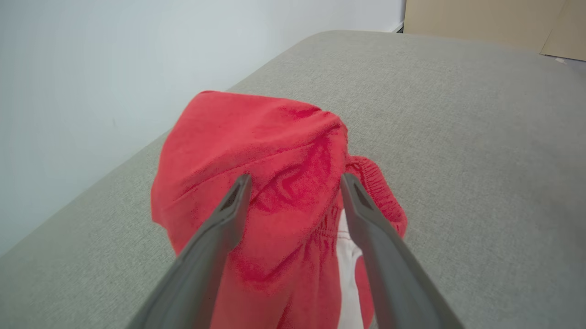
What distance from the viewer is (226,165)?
115 mm

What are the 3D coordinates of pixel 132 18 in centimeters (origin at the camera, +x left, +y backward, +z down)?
(28.7, -37.3, -27.9)

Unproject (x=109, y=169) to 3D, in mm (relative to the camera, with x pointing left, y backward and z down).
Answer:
(373, -436, -11)

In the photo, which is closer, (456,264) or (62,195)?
(456,264)

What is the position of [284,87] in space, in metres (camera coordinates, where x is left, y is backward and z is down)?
(0.013, -0.337, -0.135)

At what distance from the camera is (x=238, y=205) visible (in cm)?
8.8

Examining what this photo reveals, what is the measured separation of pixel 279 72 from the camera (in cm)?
38.0

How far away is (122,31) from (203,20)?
160 millimetres

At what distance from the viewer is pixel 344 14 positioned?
769 millimetres

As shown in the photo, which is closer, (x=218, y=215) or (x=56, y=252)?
(x=218, y=215)

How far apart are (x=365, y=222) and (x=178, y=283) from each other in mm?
61

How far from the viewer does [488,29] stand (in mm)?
745

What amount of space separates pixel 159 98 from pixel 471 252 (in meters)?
0.555

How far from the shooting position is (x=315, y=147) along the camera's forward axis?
126 millimetres

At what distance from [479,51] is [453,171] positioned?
0.259 meters

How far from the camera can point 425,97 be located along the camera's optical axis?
267 mm

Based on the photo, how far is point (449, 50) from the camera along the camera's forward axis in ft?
1.098

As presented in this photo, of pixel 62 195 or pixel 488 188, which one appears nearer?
pixel 488 188

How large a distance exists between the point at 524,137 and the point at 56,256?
1.622ft

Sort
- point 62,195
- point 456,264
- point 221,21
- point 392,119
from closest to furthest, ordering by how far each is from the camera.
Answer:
point 456,264 < point 392,119 < point 62,195 < point 221,21

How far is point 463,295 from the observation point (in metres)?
0.144

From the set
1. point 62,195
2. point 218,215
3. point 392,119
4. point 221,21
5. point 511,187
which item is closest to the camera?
point 218,215

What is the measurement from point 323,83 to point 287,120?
217mm
